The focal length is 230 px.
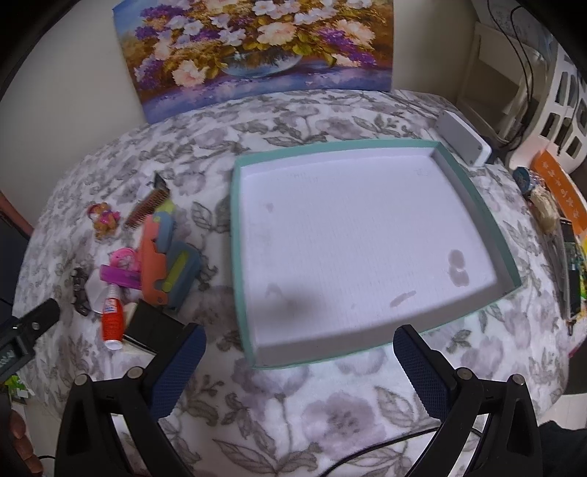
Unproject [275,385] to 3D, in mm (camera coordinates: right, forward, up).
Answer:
(-18, 172, -109)

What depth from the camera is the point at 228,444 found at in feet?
0.48

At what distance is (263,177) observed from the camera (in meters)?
0.27

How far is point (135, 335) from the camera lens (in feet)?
0.49

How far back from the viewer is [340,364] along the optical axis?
0.17m

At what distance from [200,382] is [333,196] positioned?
240mm

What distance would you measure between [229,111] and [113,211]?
29.0cm

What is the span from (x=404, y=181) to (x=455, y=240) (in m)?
0.10

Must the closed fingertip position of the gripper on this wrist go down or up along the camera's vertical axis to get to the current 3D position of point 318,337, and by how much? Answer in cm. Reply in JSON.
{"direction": "down", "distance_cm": 3.2}

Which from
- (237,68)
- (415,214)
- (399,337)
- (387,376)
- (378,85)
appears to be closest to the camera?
(399,337)

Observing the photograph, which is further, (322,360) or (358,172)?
(358,172)

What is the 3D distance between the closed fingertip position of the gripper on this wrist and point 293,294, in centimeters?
7.5

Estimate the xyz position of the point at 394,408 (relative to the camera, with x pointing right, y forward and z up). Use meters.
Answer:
(0.085, 0.152, -0.131)

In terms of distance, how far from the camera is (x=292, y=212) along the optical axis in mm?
243

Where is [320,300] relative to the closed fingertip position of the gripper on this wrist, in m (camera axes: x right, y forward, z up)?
(0.019, 0.070, -0.001)

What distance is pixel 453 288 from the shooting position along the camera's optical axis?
0.629 ft

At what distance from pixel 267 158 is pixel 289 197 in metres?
0.06

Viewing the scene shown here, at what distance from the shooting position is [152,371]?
0.06 m

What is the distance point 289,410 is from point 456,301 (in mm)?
191

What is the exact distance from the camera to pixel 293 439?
148mm

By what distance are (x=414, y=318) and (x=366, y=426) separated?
108mm

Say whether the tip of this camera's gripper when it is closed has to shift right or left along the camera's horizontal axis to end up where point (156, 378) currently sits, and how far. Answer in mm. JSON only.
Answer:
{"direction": "left", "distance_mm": 51}

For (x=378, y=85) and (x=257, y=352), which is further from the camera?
(x=378, y=85)

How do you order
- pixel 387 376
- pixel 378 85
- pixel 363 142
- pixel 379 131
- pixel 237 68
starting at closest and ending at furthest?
pixel 387 376
pixel 363 142
pixel 379 131
pixel 237 68
pixel 378 85

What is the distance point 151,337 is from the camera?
0.524 feet

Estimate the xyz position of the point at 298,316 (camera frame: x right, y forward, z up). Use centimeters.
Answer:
(0.1, 19.5, -5.1)

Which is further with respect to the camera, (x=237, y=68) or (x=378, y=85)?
(x=378, y=85)
